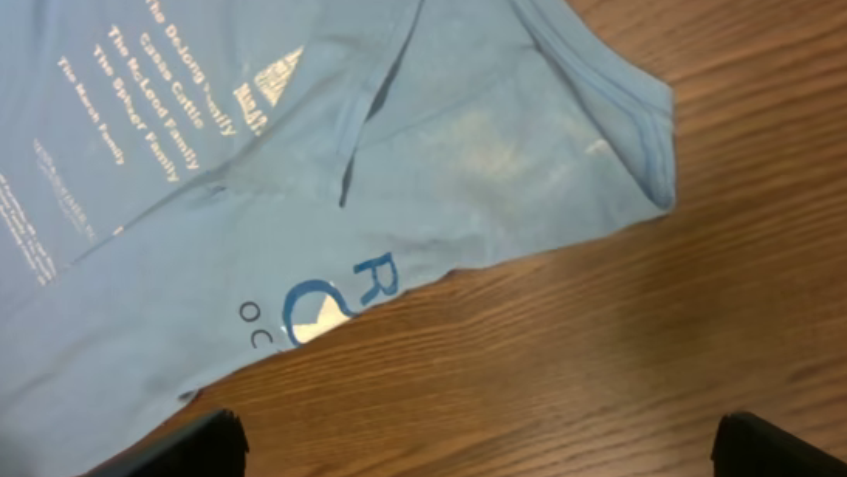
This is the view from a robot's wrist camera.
Query: am I lined up on the cloth at <429, 138> to within 10 mm
(Y/N)
Result: N
Query: How much further along its pointing direction must the tool tip go to reach the level of the cloth at <429, 138>?
Result: 223 mm
